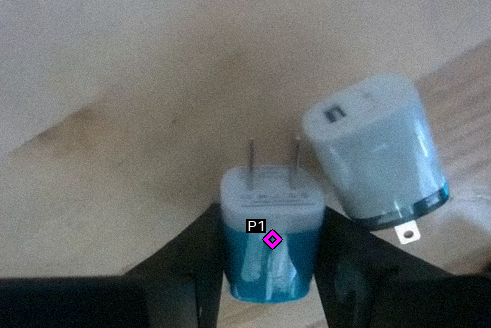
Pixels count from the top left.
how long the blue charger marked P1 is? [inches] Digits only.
1.7

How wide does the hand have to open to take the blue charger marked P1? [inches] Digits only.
1.1

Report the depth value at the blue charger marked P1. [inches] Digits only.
3.2

